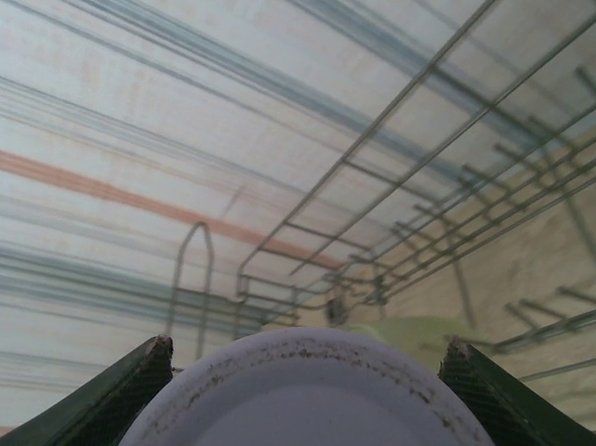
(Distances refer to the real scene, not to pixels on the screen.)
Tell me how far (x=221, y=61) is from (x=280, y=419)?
32.6 cm

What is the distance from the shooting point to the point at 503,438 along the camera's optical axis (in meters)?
0.07

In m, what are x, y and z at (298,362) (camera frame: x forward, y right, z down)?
(0.080, 0.000, 0.028)

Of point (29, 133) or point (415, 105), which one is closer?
point (415, 105)

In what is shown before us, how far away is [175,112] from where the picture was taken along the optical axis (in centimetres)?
39.4

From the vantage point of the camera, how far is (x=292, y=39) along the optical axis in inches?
12.63

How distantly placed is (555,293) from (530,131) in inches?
6.26

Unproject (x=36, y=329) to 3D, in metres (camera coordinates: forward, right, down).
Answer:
(0.669, -0.441, 0.180)

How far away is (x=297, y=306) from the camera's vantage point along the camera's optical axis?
27.45 inches

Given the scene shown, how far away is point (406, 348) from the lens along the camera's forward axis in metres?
0.26

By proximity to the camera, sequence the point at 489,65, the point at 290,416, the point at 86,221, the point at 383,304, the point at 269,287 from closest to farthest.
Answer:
the point at 290,416
the point at 489,65
the point at 383,304
the point at 86,221
the point at 269,287

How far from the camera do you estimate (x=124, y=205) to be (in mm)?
537

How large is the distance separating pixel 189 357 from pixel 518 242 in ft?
2.06

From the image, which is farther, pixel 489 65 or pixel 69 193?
pixel 69 193

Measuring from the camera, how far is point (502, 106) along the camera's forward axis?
0.36 meters

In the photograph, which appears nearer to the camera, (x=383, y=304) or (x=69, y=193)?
(x=383, y=304)

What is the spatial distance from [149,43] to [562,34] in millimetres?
327

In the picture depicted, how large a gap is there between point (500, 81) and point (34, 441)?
385mm

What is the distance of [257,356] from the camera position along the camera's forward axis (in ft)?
0.26

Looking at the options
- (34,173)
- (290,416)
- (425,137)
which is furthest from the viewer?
(34,173)

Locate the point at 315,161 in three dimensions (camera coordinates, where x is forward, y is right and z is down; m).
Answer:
(0.444, 0.020, -0.068)

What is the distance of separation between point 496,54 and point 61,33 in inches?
14.01

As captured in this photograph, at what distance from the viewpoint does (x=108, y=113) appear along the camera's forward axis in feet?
1.31
